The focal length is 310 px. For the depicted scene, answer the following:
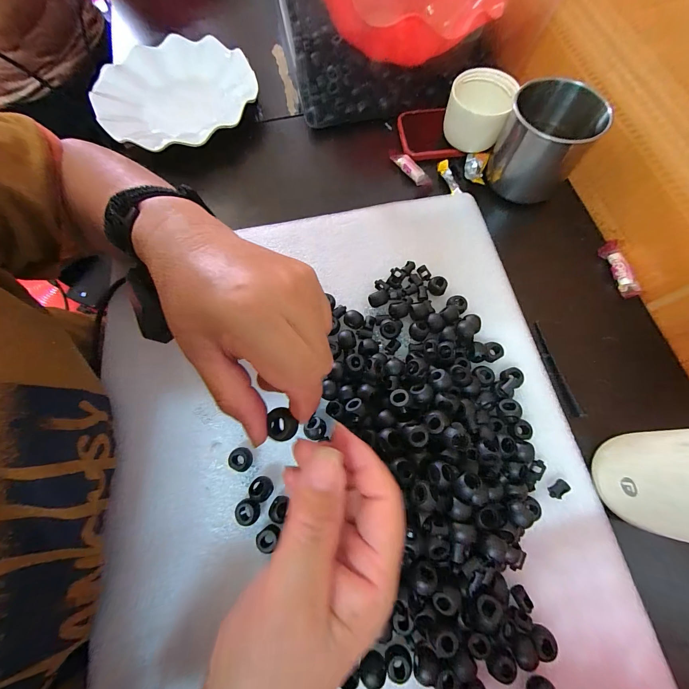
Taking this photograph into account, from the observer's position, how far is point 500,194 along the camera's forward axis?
13.59 inches

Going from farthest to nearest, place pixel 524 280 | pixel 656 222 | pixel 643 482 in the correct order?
pixel 524 280 → pixel 656 222 → pixel 643 482

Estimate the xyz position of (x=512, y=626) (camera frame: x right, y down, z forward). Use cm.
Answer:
(11.0, 18.5, 20.5)

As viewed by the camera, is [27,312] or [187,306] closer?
[187,306]

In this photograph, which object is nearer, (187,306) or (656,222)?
(187,306)

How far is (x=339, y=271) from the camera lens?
300 millimetres

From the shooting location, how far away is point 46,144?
0.23 meters

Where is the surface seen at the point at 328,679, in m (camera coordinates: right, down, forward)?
(-0.006, 0.130, 0.121)

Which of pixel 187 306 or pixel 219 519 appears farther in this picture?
pixel 219 519

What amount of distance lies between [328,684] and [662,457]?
228 millimetres

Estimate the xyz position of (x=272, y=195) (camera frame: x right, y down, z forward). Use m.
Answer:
(-0.085, -0.174, 0.366)

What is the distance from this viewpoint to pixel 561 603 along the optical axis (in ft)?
0.70

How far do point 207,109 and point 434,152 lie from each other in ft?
0.90

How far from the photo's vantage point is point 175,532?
0.23 meters

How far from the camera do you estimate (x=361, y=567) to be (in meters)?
0.14

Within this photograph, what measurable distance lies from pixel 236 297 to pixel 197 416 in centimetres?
16.0

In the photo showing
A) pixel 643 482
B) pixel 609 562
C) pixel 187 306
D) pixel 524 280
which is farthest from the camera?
pixel 524 280

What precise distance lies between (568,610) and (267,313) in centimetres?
28.0

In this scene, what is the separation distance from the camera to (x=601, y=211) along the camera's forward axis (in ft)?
1.08

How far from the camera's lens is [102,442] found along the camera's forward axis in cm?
22.9

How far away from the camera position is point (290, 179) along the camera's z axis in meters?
0.36

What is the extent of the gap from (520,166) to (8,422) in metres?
0.44

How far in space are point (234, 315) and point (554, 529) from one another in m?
0.27
